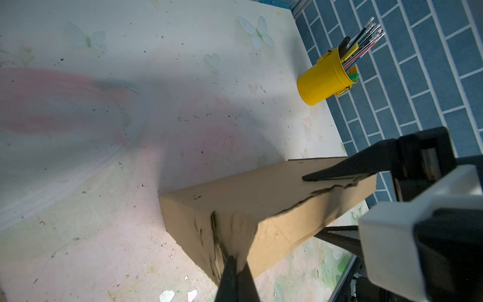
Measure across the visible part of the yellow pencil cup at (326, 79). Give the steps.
True span ≈ 10.1 cm
Edges: (313, 65), (339, 94)
Span in pixels = √((339 - 313)² + (94 - 65)²) = 39 px
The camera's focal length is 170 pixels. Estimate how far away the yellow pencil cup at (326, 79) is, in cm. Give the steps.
Depth = focal length · true span / span in pixels = 170 · 10.1 / 39 = 44.0 cm
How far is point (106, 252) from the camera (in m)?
0.203
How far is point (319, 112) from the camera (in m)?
0.536
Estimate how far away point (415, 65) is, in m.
0.449
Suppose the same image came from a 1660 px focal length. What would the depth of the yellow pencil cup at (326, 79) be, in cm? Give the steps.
Depth = focal length · true span / span in pixels = 1660 · 10.1 / 39 = 429.9 cm
